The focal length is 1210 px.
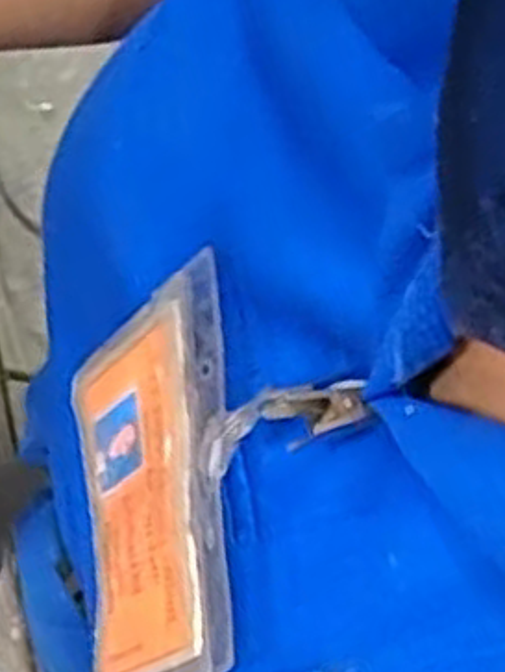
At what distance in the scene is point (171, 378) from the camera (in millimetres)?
300

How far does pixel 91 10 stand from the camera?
1.446ft

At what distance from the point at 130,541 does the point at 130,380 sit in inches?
1.68

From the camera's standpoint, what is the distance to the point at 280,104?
29.5cm

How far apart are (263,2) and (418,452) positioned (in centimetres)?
12.2

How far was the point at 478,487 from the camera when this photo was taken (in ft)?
0.733

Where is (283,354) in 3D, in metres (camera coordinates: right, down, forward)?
(0.007, 0.005, 0.286)

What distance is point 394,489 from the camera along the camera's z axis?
24.9cm

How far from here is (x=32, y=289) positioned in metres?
1.471

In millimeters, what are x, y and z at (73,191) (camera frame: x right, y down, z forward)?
(-54, -43, 368)

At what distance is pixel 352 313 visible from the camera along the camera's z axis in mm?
269

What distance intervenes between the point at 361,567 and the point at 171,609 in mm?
55

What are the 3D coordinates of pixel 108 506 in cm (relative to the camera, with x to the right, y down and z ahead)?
(-3.9, 4.7, 32.7)

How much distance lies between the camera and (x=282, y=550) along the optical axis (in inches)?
10.79

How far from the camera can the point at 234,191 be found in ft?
1.013
